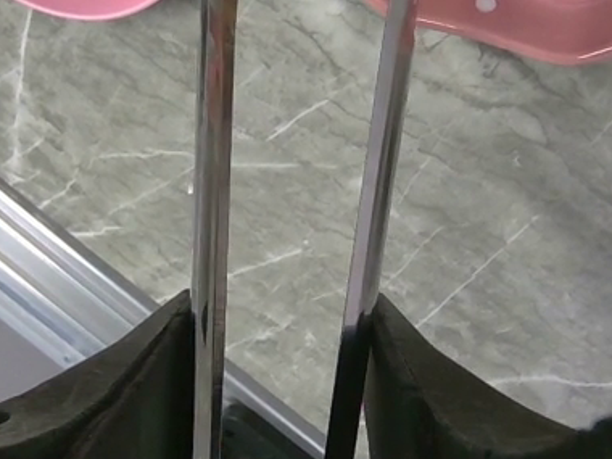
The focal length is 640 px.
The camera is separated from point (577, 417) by 27 cm.
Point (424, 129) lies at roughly 22 cm from the camera.
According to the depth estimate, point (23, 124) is 29 cm from the camera.
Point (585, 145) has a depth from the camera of 21 cm.
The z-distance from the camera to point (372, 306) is 13 cm.
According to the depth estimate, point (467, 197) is 23 cm from the camera.
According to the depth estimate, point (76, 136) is 28 cm from the camera.
